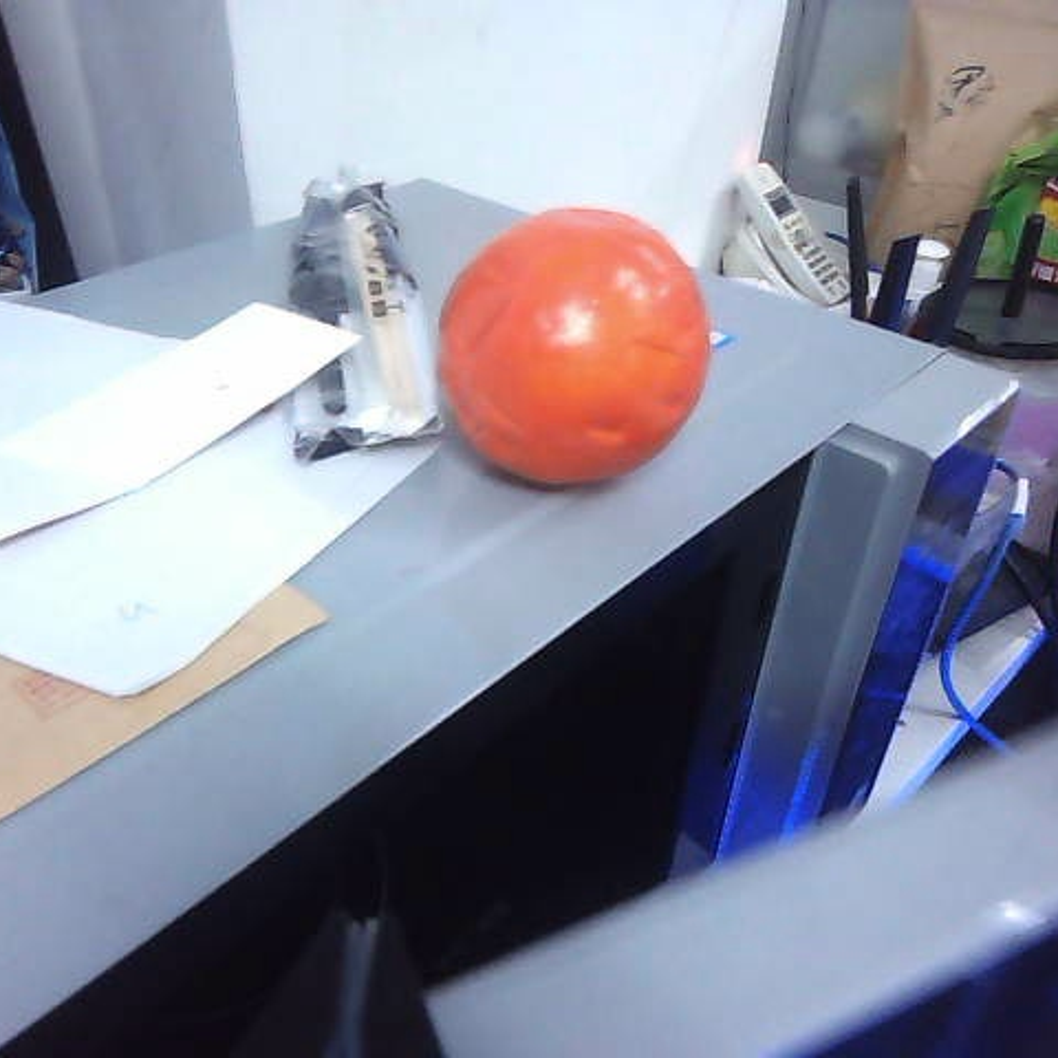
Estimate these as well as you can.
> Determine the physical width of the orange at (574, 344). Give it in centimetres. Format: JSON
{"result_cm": 7.4}
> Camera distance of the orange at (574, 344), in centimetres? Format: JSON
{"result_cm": 25.2}
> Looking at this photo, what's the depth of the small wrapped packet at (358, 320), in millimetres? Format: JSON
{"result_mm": 362}
